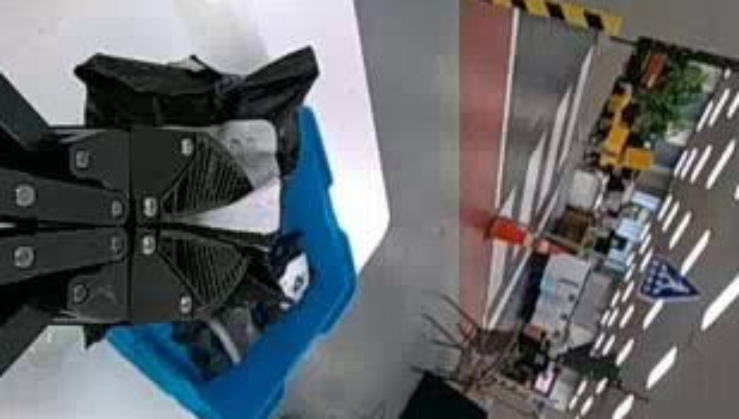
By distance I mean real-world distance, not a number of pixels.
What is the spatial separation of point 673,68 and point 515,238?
663.2 cm

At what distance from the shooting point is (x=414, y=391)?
4.79 m

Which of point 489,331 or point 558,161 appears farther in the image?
point 558,161

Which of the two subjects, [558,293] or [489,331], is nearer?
[489,331]

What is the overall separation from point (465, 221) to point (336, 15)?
392.5 centimetres

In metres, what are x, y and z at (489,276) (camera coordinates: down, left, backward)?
(0.793, -1.417, -6.001)

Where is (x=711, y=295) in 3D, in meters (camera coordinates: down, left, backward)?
(1.031, -4.094, -5.817)

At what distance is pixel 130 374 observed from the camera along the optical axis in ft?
1.60

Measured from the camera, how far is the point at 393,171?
2829 millimetres

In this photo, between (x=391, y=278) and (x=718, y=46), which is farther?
(x=391, y=278)

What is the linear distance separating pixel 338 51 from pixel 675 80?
1055.9cm

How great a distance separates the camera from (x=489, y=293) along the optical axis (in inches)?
251.49

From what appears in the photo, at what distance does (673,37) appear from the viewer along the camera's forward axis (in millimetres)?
2164

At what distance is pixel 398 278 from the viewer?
348.3 centimetres

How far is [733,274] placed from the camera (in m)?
5.45

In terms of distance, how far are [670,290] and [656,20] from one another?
2.81 meters

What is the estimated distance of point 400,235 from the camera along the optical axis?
325.2 cm

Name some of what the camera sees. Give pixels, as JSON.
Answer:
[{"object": "black packet", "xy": [273, 84]}]
